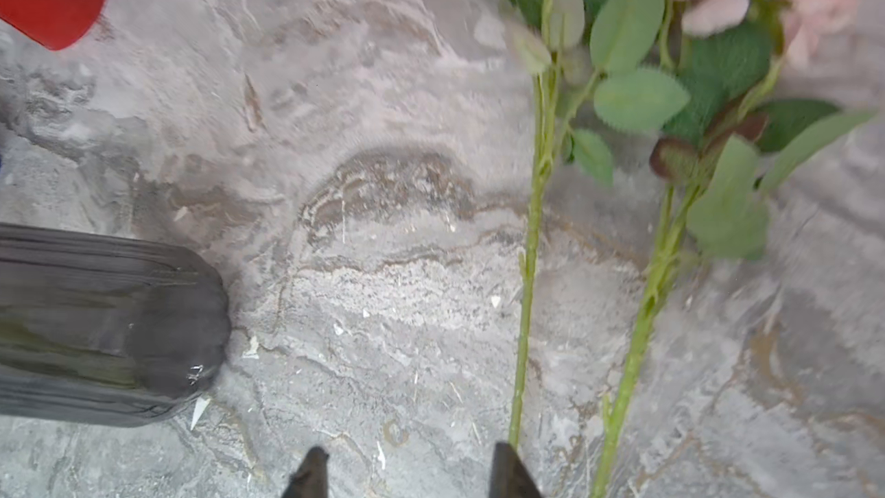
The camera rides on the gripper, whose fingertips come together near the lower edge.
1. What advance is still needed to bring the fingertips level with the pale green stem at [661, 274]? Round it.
About 11 cm
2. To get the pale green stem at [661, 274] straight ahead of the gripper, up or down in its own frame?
Down
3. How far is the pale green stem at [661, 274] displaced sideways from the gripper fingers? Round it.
Right by 11 cm
